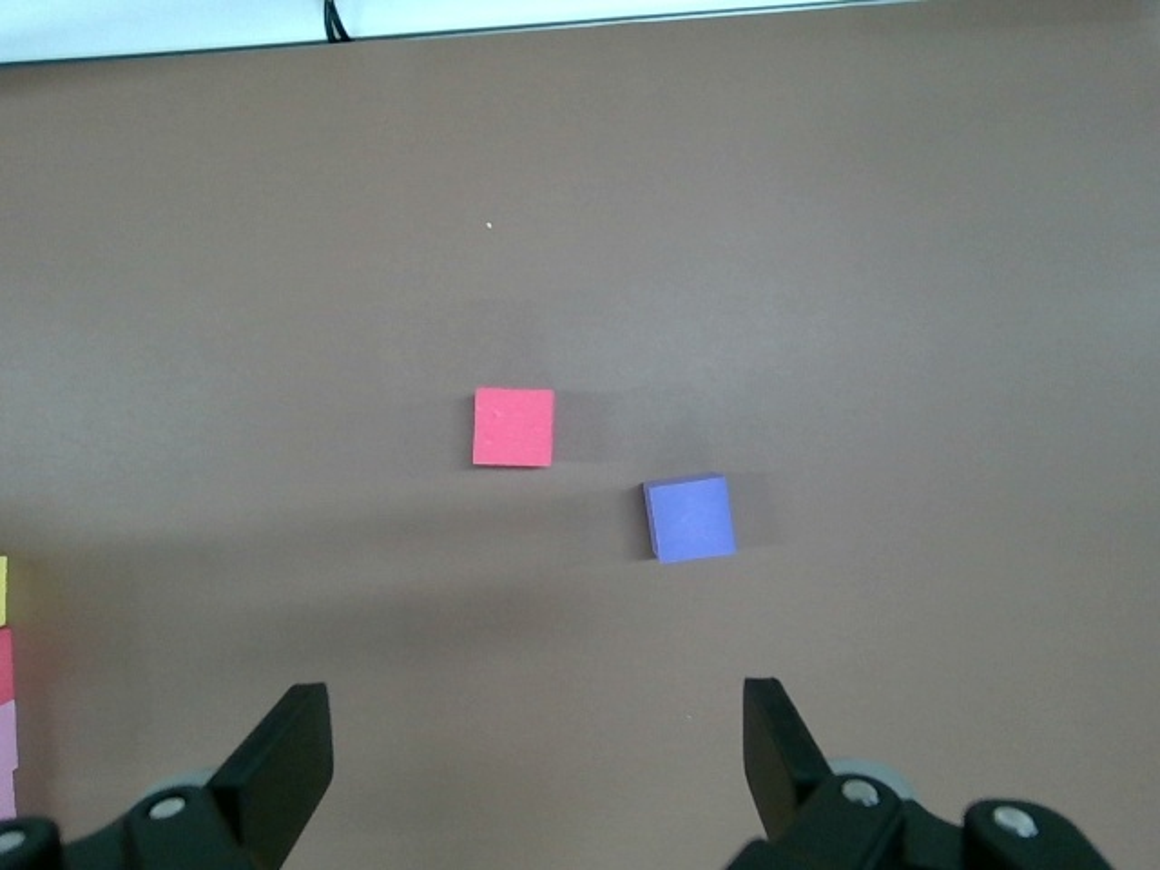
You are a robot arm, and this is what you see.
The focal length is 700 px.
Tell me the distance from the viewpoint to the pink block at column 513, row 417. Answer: Somewhere near 53.7 centimetres.
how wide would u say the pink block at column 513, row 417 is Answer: 5.8 centimetres or so.
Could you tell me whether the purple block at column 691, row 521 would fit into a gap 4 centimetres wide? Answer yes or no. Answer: no
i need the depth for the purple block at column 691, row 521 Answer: It's roughly 53.8 centimetres from the lens.
